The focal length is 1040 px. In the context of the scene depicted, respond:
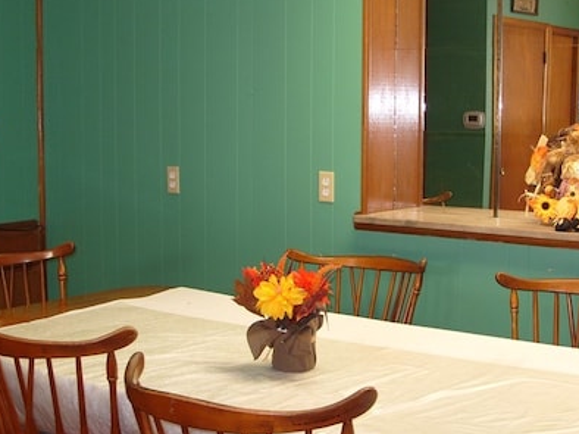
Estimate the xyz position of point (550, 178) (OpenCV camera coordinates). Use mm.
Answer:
(841, -124, 3319)

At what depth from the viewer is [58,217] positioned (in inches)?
190

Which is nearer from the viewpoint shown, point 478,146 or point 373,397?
point 373,397

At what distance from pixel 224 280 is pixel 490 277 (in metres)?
1.22

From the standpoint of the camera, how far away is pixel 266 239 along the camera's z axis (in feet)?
13.3

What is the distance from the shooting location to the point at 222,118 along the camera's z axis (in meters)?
4.13

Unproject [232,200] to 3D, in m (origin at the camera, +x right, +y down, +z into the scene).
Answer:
(-0.22, -0.06, 4.14)

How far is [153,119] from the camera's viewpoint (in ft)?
14.4

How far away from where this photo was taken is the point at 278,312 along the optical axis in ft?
7.66

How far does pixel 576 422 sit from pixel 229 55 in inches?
96.6

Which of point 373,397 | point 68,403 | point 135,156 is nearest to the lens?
point 373,397

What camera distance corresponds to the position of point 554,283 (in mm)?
2830

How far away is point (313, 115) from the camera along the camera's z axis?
383 centimetres

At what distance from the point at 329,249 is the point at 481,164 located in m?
0.64

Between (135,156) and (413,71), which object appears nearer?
(413,71)

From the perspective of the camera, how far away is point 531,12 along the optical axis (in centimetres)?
345

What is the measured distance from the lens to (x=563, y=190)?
3241 millimetres

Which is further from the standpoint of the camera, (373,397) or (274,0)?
(274,0)

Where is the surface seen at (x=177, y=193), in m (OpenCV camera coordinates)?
(-0.46, -0.10, 4.34)

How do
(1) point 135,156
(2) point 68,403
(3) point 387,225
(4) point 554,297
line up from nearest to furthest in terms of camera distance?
1. (2) point 68,403
2. (4) point 554,297
3. (3) point 387,225
4. (1) point 135,156

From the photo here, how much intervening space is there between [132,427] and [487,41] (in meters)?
1.96

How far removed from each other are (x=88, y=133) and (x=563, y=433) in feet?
10.3

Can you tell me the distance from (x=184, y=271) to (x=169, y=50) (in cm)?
91
